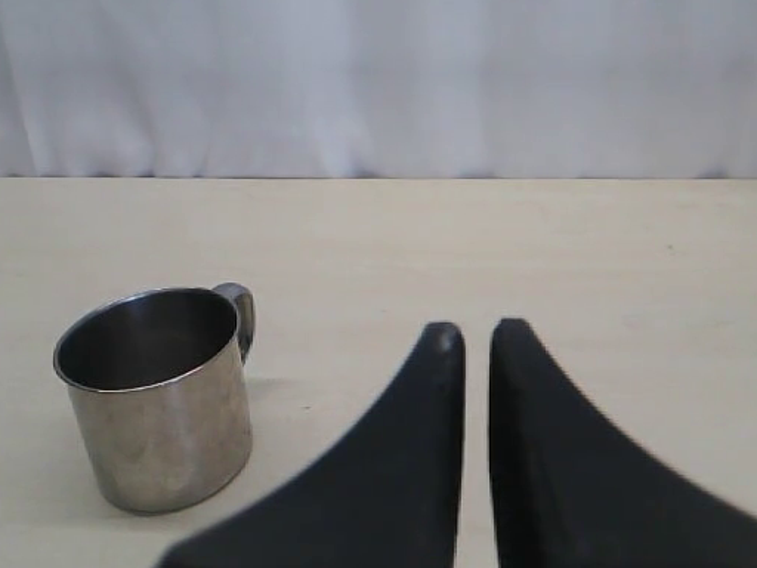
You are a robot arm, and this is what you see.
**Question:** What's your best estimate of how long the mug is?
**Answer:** 11.1 cm

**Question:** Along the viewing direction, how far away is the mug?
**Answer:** 40.2 cm

